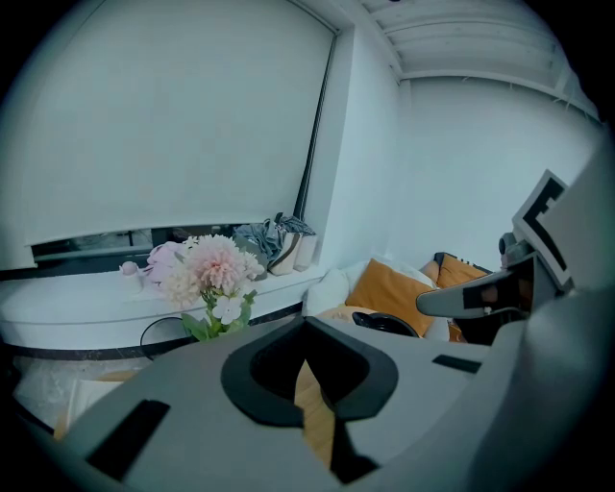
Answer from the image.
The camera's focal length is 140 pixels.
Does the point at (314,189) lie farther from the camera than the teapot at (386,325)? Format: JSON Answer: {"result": true}
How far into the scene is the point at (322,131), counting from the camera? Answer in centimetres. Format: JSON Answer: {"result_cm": 85.6}
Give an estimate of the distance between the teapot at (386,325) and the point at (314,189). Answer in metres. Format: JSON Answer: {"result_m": 0.940}
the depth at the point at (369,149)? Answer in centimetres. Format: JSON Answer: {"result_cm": 94.9}
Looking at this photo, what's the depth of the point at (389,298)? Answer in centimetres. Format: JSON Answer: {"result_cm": 73.2}
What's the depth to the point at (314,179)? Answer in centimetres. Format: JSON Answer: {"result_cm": 96.1}
